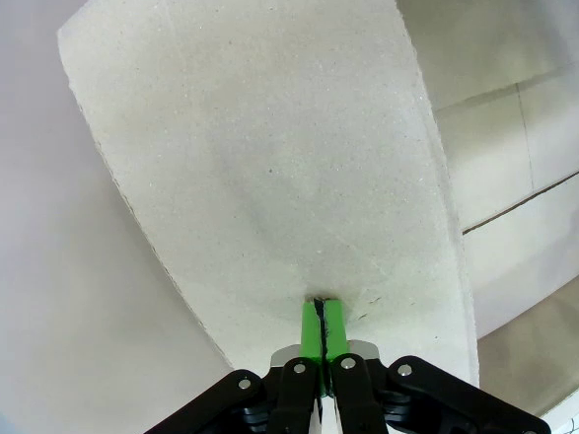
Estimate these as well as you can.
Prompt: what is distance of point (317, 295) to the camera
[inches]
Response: 5.9 inches.

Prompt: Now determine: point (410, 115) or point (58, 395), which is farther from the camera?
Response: Point (58, 395).

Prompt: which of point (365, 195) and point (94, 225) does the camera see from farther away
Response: Point (94, 225).

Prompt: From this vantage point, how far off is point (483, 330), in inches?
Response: 11.4 inches.

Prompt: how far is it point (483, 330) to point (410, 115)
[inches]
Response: 10.3 inches.

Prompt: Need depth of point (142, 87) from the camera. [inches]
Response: 4.7 inches.

